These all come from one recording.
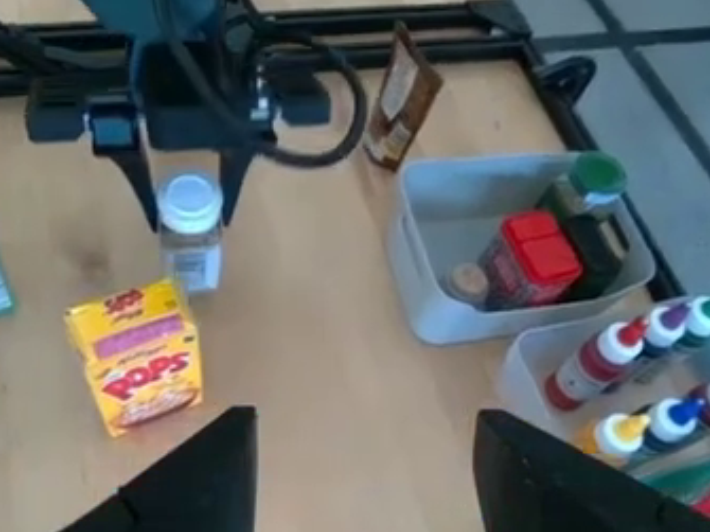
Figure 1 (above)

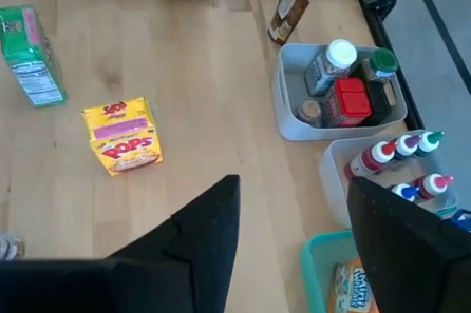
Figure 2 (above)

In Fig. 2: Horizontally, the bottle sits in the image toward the right.
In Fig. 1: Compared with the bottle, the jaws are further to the right in the image.
